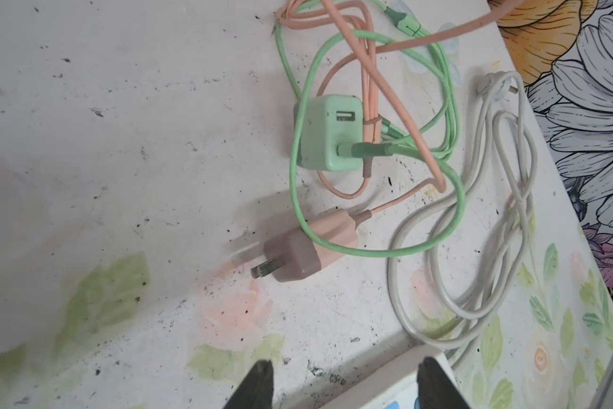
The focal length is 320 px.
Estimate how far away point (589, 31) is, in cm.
43.9
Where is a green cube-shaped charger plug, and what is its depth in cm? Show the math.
Pixel: (335, 115)
Edges: (302, 132), (362, 133)
Apparent size = sqrt((362 - 302)^2 + (133 - 132)^2) = 60 px
Physical size: about 3.9 cm
Depth = focal length * physical size / apparent size = 320 * 3.9 / 60 = 20.8 cm
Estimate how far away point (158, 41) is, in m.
0.203
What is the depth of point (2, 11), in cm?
16.5
